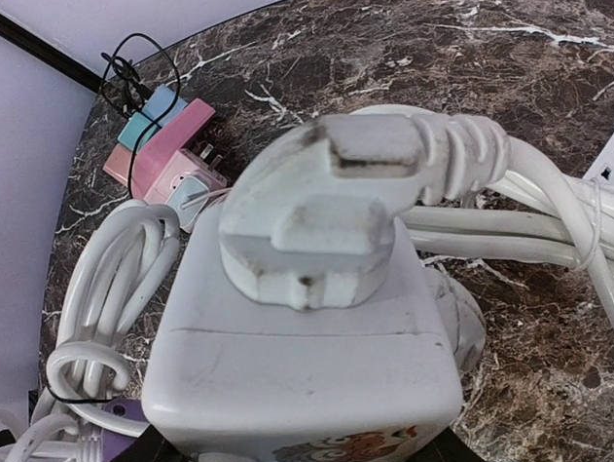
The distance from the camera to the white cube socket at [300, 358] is 0.050 m.
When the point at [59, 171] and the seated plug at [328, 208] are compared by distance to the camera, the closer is the seated plug at [328, 208].
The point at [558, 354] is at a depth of 0.187 m.
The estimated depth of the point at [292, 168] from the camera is 0.050 m.
